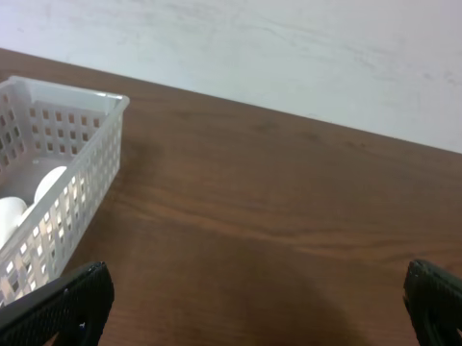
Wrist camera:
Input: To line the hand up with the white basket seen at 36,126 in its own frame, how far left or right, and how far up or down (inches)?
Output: Left 9.4 in; down 1.0 in
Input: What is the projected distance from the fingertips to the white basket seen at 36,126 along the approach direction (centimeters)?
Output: About 25.6 cm
